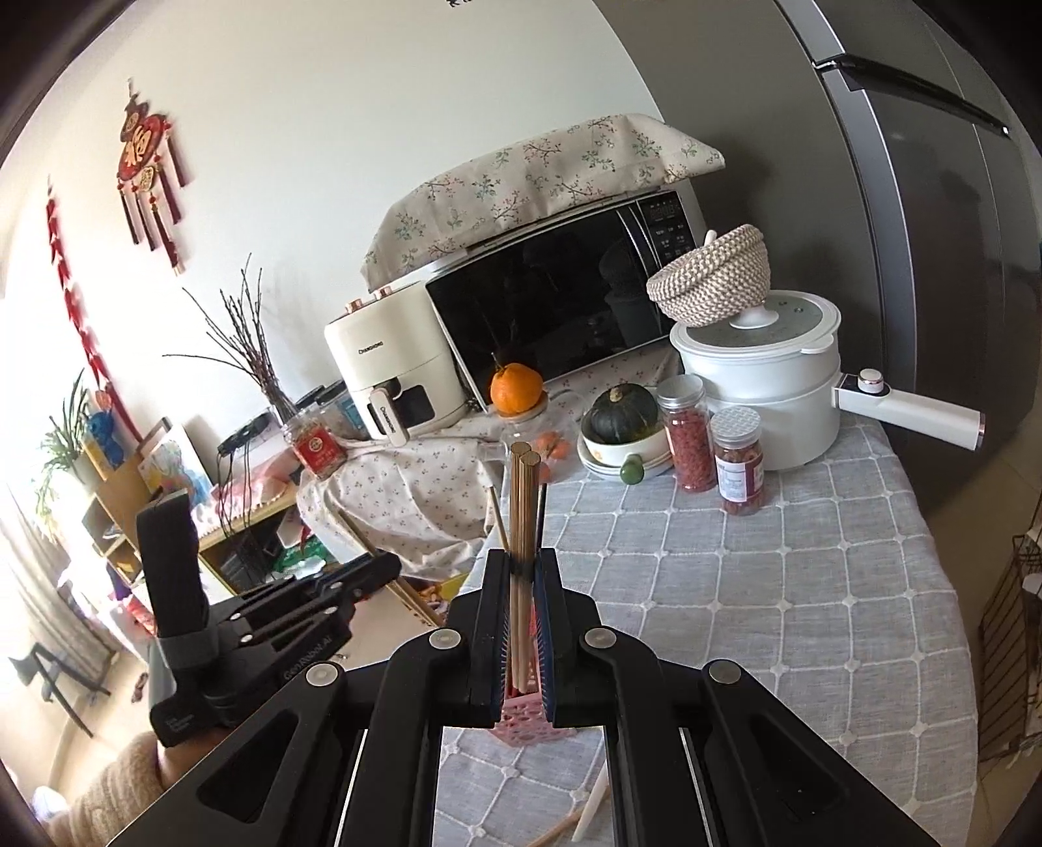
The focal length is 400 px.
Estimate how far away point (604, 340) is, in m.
0.653
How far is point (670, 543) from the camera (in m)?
0.448
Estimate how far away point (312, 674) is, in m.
0.063
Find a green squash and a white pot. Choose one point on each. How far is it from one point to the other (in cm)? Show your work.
Green squash: pixel (624, 416), depth ≈ 54.2 cm
White pot: pixel (772, 357), depth ≈ 35.1 cm
Offset across the image ≈ 12.9 cm
Depth offset = 54.2 − 35.1 = 19.1 cm
Total distance = √(offset across the image² + depth offset²) = √(12.9² + 19.1²) = 23.0 cm
